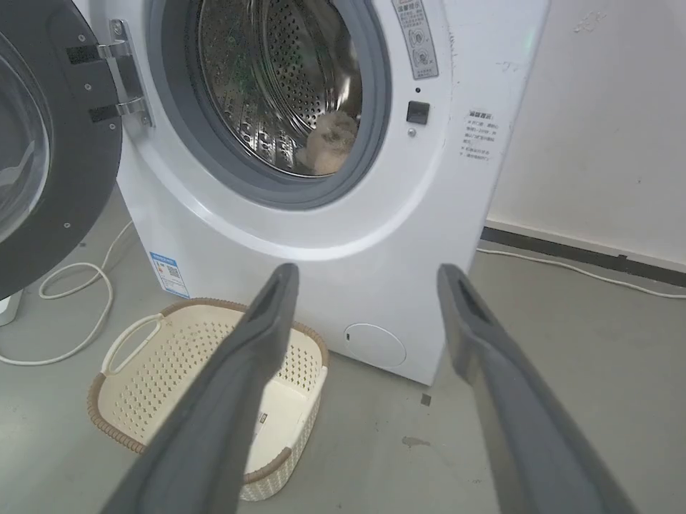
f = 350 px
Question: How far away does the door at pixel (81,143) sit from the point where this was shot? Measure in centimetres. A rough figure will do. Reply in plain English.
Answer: The door at pixel (81,143) sits 47 centimetres from the camera.

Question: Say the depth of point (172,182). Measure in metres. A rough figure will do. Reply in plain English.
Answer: The depth of point (172,182) is 0.59 metres.

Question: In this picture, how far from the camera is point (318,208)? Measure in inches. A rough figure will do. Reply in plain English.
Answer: Relative to the camera, point (318,208) sits at a depth of 20 inches.

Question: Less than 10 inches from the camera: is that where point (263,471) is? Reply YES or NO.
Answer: NO.

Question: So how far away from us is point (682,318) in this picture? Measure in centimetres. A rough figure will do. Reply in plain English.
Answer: The range from the camera to point (682,318) is 77 centimetres.

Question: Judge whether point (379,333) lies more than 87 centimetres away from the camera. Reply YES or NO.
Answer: NO.

